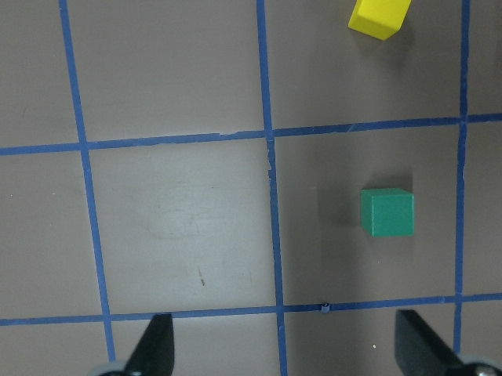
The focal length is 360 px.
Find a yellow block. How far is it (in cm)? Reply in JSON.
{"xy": [379, 19], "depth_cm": 39.0}
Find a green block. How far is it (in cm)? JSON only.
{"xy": [387, 207], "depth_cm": 42.5}
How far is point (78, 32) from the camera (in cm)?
44.4
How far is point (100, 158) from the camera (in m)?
0.47
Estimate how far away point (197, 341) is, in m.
0.51
